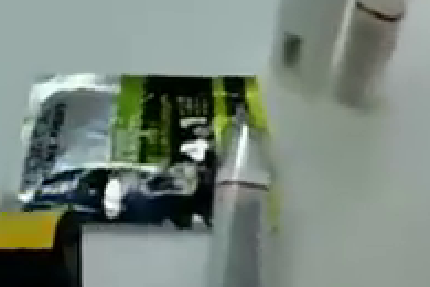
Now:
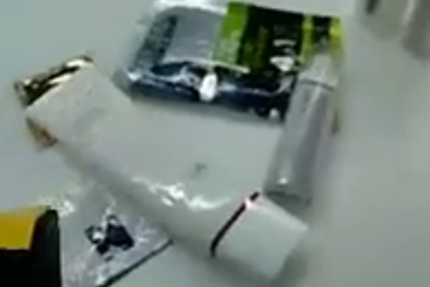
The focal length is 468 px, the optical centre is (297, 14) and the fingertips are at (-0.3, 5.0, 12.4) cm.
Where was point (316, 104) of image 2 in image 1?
[247, 211]
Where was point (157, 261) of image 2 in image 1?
out of view
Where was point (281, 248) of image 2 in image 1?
out of view
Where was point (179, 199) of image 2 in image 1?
out of view
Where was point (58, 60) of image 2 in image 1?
out of view
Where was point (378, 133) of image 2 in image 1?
[323, 216]
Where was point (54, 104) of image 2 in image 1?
out of view
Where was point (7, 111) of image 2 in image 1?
out of view
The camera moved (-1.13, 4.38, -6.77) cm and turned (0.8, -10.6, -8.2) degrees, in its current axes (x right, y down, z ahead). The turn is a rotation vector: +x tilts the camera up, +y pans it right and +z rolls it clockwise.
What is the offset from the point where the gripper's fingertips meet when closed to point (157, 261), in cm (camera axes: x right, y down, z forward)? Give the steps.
Same point in image 1: out of view, so can't triangulate
Depth by eye ≈ 21.7 cm
Right of the camera ≈ -7.5 cm
Down from the camera ≈ 13.2 cm
Offset = (right, down, depth) − fingertips = (-7.5, 13.2, 21.7) − (-0.3, 5.0, 12.4) = (-7.2, 8.2, 9.3) cm
If I closed now, would that point be between the fingertips? no
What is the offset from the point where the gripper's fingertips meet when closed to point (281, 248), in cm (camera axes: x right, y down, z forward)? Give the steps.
Same point in image 1: out of view, so can't triangulate
Depth by eye ≈ 21.1 cm
Right of the camera ≈ -0.8 cm
Down from the camera ≈ 11.6 cm
Offset = (right, down, depth) − fingertips = (-0.8, 11.6, 21.1) − (-0.3, 5.0, 12.4) = (-0.5, 6.6, 8.7) cm
If I closed now, would that point be between the fingertips? no
